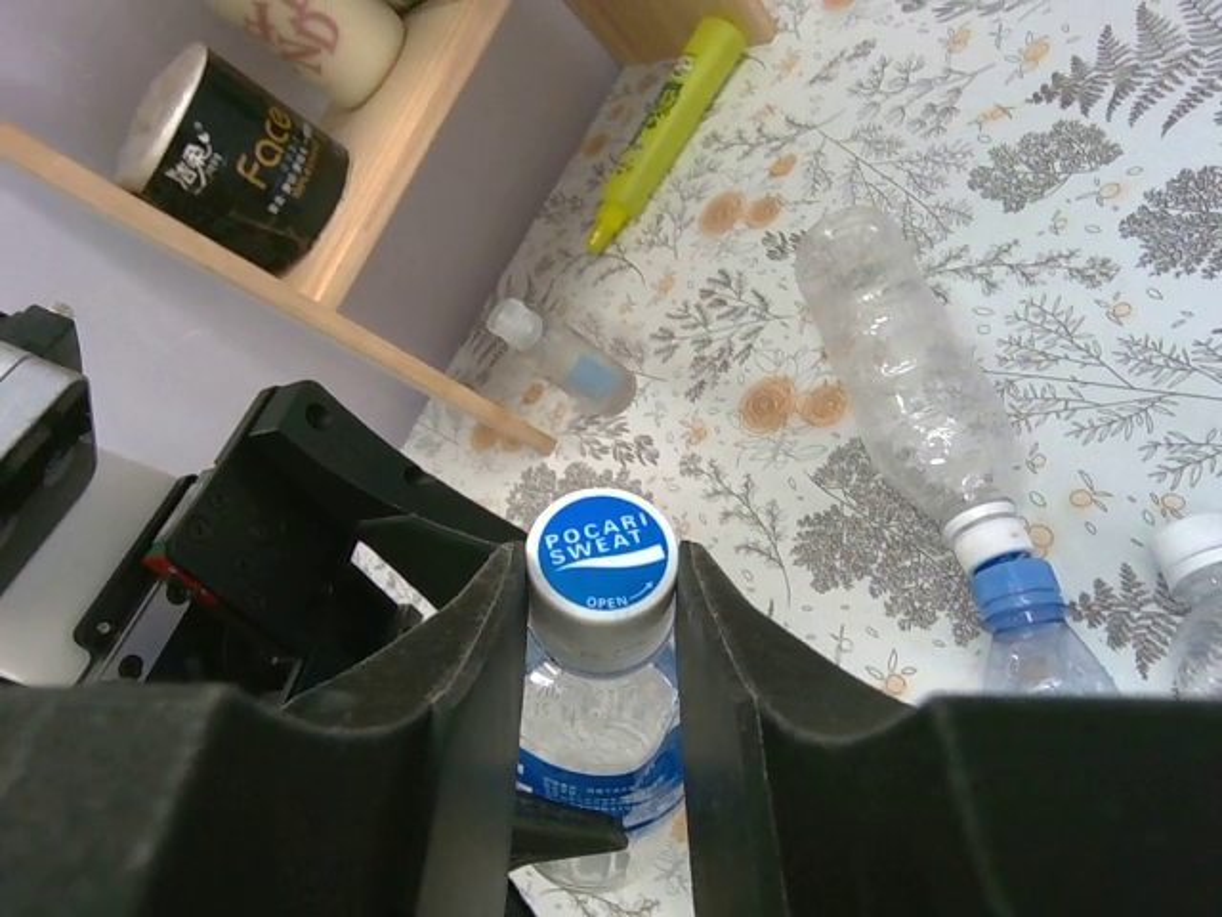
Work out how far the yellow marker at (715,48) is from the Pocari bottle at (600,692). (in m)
Roughly 0.600 m in a straight line.

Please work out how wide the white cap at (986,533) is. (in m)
Roughly 0.030 m.

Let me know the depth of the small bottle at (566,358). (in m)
The small bottle at (566,358) sits about 0.510 m away.

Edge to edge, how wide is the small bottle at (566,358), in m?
About 0.036 m.

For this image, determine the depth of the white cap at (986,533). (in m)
Its depth is about 0.314 m.

